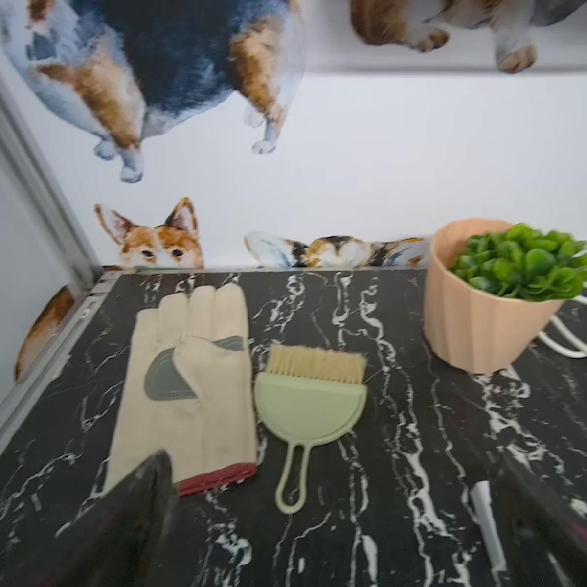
(1) I need the width of the cream glove.
Solution: The real width of the cream glove is roughly 13.3cm.
(2) What is the distance between the green hand brush at (311,406) and the cream glove at (187,387), measured point to point?
Solution: The cream glove lies at a distance from the green hand brush of about 13.3cm.
